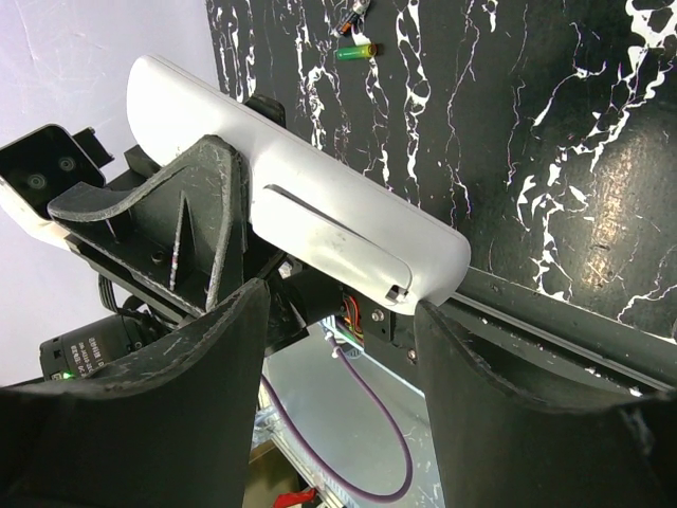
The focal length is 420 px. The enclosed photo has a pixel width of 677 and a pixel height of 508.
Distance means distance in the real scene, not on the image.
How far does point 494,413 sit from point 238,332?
6.5cm

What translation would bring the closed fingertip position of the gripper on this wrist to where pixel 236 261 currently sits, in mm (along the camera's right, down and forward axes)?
(-41, -18, 17)

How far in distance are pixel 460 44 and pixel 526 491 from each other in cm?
29.5

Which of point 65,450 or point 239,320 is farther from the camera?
point 239,320

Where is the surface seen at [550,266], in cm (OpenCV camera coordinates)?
(14.6, 0.5, 29.0)

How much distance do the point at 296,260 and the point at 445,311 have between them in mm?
230

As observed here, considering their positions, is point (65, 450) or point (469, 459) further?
point (469, 459)

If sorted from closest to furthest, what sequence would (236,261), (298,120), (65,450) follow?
(65,450), (236,261), (298,120)

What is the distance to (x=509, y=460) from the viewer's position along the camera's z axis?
7.3 cm

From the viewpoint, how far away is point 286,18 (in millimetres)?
434

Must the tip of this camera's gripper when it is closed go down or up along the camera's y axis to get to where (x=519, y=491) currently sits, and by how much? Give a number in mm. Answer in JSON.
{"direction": "down", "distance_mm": 22}

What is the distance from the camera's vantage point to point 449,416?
10.7 centimetres

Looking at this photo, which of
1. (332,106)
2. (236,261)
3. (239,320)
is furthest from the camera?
(332,106)

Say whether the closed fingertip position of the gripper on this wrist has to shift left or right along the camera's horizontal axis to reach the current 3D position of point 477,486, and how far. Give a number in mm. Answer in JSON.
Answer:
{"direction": "right", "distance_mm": 31}

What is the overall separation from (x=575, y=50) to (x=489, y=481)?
0.814ft

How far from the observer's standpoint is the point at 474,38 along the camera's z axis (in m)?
0.280

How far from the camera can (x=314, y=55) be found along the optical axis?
41.6 centimetres

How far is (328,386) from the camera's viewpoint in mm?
631

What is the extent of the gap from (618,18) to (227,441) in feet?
0.883

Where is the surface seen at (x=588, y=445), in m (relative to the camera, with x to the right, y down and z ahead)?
(0.032, 0.024, 0.053)

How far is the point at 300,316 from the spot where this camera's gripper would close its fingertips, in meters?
0.303

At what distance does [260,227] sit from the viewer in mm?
155

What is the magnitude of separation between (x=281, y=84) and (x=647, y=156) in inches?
14.84

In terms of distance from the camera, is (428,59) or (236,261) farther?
(428,59)

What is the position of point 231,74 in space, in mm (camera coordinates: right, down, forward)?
(-153, -252, 566)

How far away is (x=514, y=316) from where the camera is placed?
1.113 ft

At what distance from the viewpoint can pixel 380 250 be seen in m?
0.140
